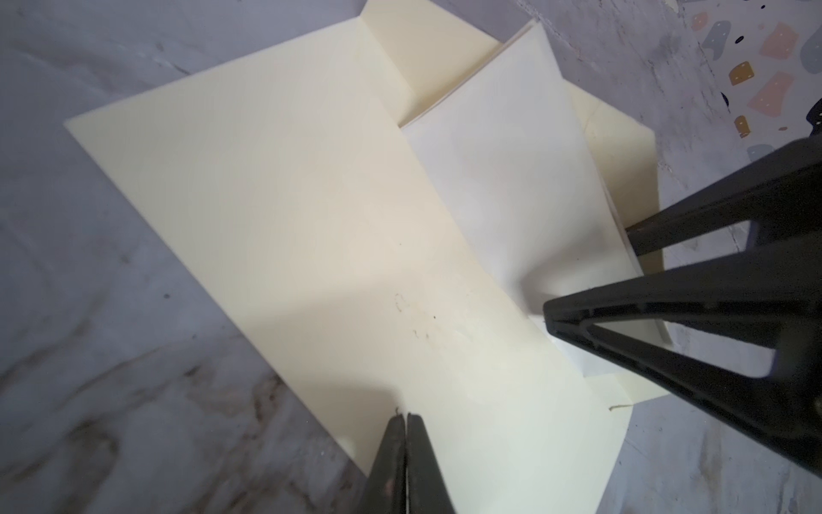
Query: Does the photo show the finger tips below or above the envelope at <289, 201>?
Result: Below
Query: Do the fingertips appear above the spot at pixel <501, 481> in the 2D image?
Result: Yes
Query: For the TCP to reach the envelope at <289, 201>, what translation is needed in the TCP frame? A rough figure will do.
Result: Left 38 mm, up 64 mm, forward 37 mm
